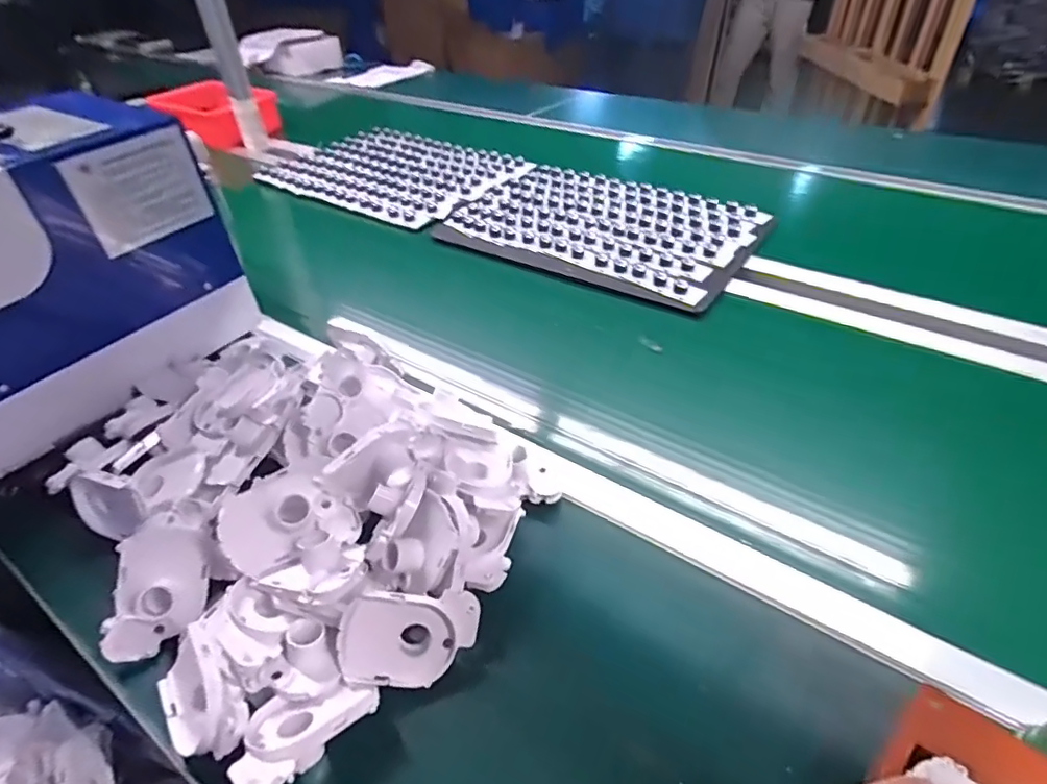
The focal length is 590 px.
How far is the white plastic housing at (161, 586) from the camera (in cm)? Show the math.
Opposite edges: (168, 511), (138, 661)
Actual span ~ 12.6 cm
Span in pixels = sqrt((168 - 138)**2 + (661 - 511)**2) = 153 px
Depth = focal length * actual span / span in pixels = 590 * 12.6 / 153 = 48.6 cm
